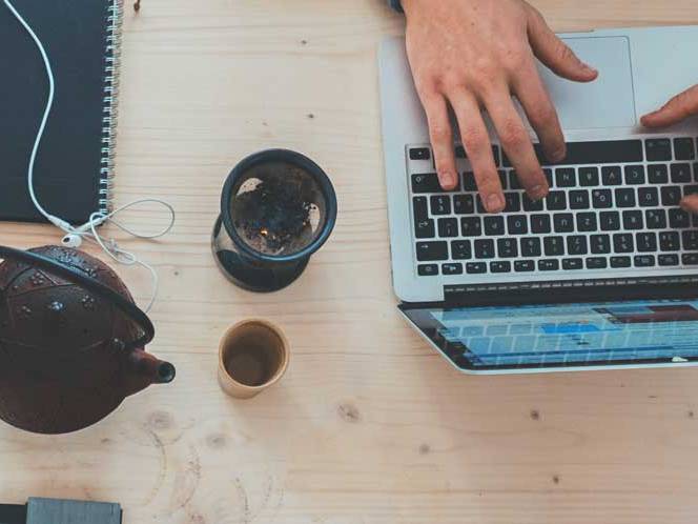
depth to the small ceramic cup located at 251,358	93 cm.
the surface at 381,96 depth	97 cm.
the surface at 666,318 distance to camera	85 cm.
